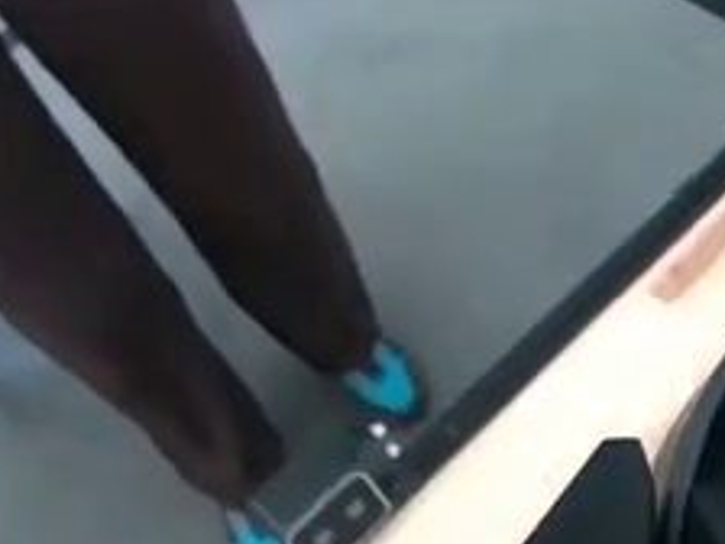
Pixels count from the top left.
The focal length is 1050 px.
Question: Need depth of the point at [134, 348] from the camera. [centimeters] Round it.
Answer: 112

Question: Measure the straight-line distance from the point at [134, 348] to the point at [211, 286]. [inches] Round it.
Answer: 21

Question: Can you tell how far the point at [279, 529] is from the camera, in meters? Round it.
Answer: 0.44

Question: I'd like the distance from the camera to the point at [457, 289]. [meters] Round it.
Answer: 1.58

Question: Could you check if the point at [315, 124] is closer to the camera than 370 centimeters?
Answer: yes

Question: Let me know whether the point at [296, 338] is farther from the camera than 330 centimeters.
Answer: no

